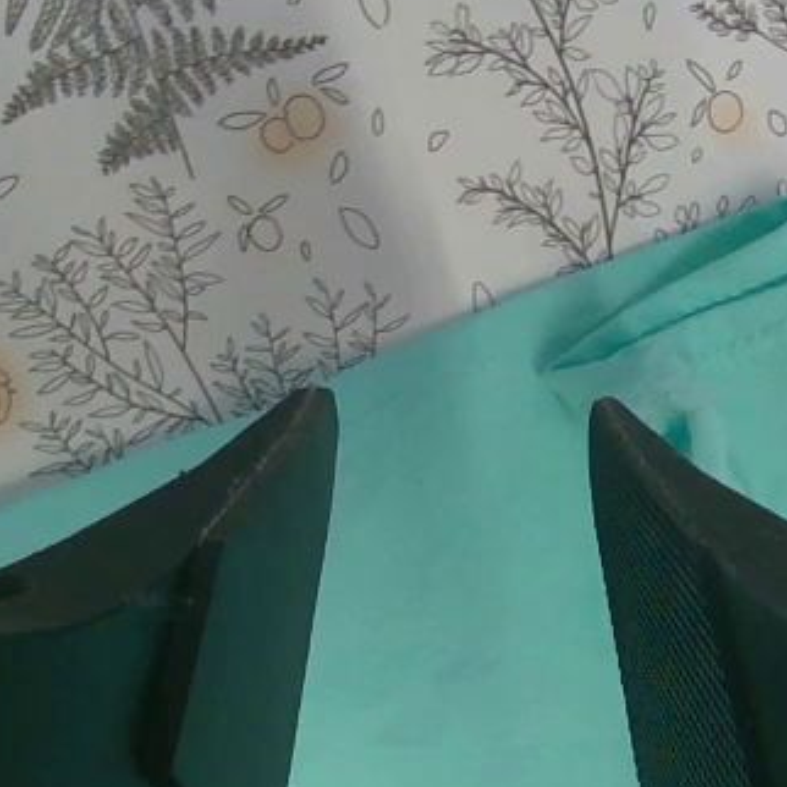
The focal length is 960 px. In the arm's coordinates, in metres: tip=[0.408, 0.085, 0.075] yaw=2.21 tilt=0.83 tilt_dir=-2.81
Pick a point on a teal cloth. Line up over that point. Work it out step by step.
Teal cloth: at (463, 744)
Spot straight below the gripper: (373, 365)
Gap right in the image: about 0.022 m
Gap up in the image: about -0.088 m
Image right, in the arm's axes = (cos(yaw), sin(yaw)) = (cos(2.21), sin(2.21)) = (-0.597, 0.803)
Image up, in the arm's axes = (-sin(yaw), cos(yaw)) = (-0.803, -0.597)
Move = gap right * image right + gap up * image up = 0.022 * (-0.597, 0.803) + (-0.088) * (-0.803, -0.597) = (0.058, 0.070) m
New position = tip + move = (0.408, 0.085) + (0.058, 0.070) = (0.466, 0.155) m
Length of the move = sqrt(0.058^2 + 0.070^2) = 0.091 m
Lined up to begin with (within 0.02 m)? 0.091 >= 0.02, so no
